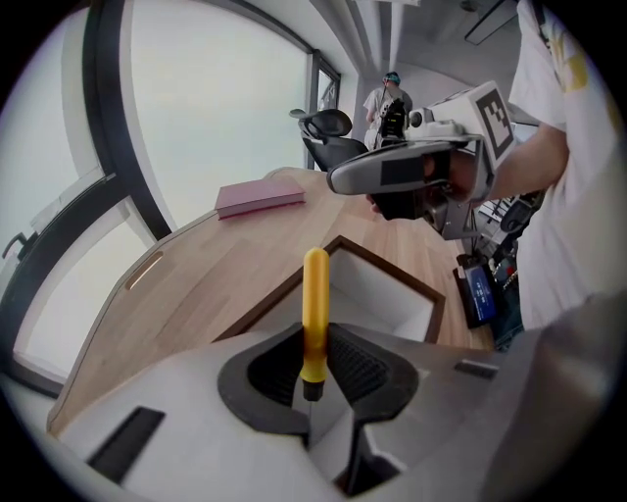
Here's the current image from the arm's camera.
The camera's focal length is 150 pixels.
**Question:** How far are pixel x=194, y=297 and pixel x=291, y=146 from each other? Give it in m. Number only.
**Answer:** 1.559

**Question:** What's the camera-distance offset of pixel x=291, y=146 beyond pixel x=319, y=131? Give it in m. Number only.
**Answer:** 0.678

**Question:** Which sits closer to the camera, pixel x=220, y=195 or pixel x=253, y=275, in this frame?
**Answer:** pixel x=253, y=275

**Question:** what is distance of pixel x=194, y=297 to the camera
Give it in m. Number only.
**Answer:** 0.193

